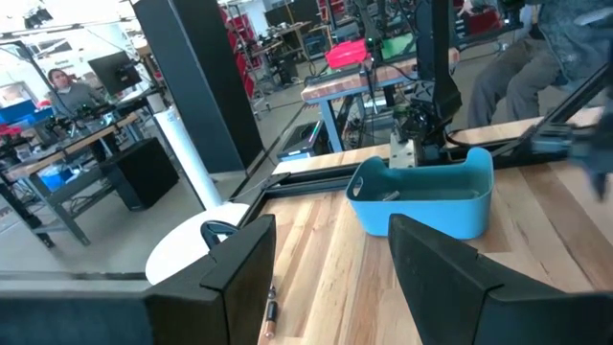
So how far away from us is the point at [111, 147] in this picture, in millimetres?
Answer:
3454
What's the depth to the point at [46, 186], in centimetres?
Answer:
298
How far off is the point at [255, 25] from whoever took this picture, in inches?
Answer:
228
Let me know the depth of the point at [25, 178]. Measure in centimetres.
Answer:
285
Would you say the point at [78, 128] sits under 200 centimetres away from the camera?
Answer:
no
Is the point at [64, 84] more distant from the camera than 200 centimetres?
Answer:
yes
